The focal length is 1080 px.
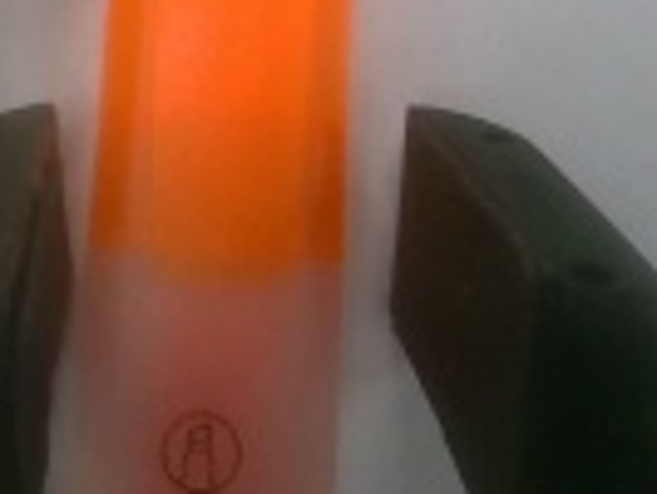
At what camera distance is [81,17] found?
0.113 metres

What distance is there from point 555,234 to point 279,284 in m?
0.021

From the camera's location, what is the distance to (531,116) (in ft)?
0.404

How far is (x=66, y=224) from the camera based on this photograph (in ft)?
0.309

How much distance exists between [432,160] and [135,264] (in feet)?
0.086

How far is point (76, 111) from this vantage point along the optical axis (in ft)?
0.370

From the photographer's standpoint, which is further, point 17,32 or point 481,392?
point 17,32

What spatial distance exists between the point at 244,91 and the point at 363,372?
0.040m

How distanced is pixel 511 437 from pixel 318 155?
0.026 meters

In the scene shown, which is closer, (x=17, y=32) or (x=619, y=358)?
(x=619, y=358)

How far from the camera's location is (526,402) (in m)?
0.076

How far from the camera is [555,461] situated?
77 millimetres

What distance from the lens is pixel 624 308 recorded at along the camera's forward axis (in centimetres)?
7.5

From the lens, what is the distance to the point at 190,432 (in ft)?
0.278

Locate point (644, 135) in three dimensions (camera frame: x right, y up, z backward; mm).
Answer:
(34, 13, -126)

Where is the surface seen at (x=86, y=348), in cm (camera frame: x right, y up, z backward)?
(-2.0, -0.8, -8.6)

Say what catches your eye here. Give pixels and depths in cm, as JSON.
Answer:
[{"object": "orange highlighter", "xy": [219, 106], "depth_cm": 8.6}]
